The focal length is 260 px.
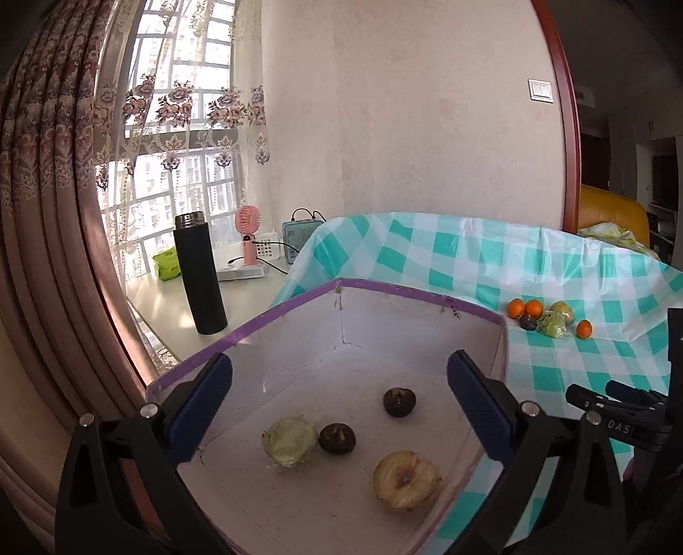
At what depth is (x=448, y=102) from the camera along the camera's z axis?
2.498 feet

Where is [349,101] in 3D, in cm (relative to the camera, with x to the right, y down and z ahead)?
(3.4, -66.9, 81.7)

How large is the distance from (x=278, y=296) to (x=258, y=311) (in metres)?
0.174

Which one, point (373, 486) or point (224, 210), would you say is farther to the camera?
point (224, 210)

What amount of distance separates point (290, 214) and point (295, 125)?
0.374 m

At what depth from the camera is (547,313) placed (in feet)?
1.273

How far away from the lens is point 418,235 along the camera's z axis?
0.610 m

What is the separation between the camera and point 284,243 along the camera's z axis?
0.780 m

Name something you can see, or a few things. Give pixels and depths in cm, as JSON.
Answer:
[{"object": "purple box", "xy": [427, 295], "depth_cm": 32.9}, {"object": "halved apple", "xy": [406, 480], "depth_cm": 17.7}]

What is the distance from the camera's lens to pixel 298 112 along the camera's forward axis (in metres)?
0.860

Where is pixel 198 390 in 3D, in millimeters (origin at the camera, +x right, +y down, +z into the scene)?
(-49, 38, 76)

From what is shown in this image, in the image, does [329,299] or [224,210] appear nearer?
[329,299]

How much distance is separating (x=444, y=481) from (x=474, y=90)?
3.605 ft

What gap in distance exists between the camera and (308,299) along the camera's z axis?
35.5 cm

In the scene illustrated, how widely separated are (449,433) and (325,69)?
1082mm

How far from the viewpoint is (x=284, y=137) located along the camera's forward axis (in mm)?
936

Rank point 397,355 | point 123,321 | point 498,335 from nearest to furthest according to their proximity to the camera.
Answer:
point 498,335 → point 397,355 → point 123,321

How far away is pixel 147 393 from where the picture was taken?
0.174m
